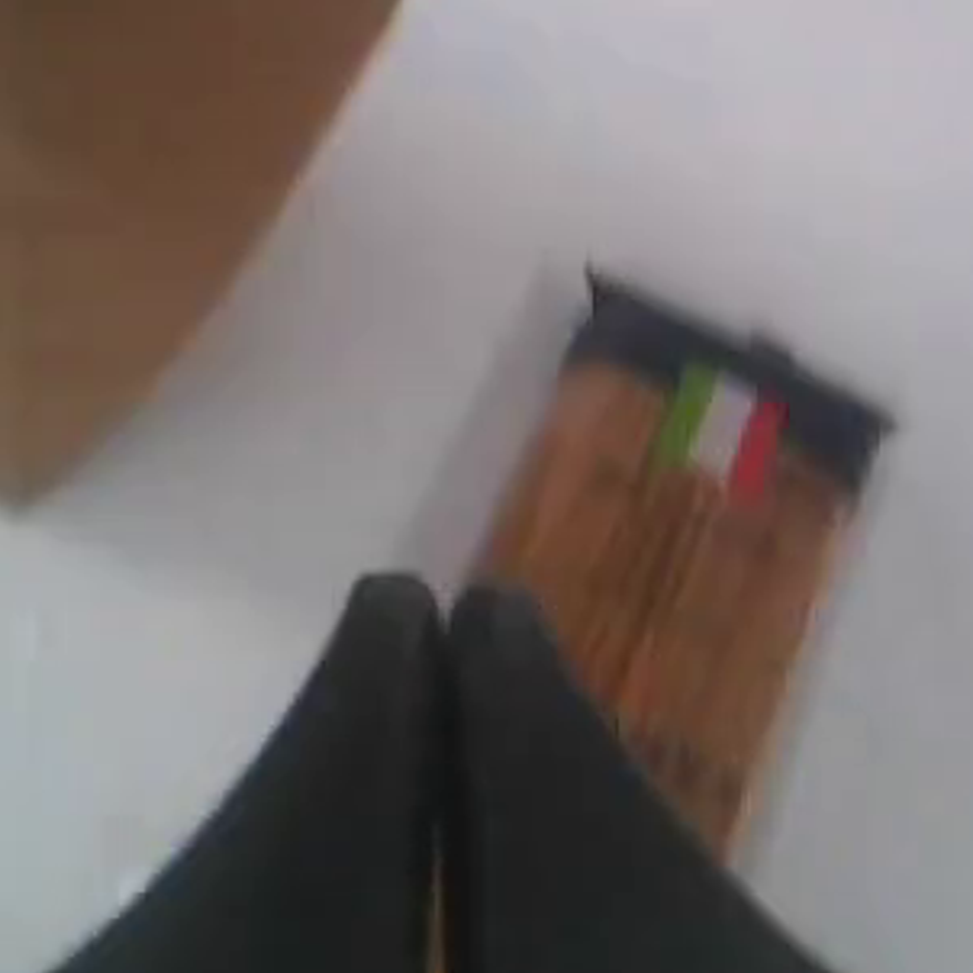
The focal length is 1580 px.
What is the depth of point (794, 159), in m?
0.50
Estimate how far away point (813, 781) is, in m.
0.40
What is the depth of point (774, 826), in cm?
39.1
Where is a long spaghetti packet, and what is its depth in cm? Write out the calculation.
Pixel: (681, 504)
Endpoints: (502, 503), (809, 621)
Apparent size = sqrt((809 - 502)**2 + (621 - 503)**2) = 329 px
Physical size ~ 8.2 cm
Distance from the camera = focal length * physical size / apparent size = 1580 * 8.2 / 329 = 39.4 cm
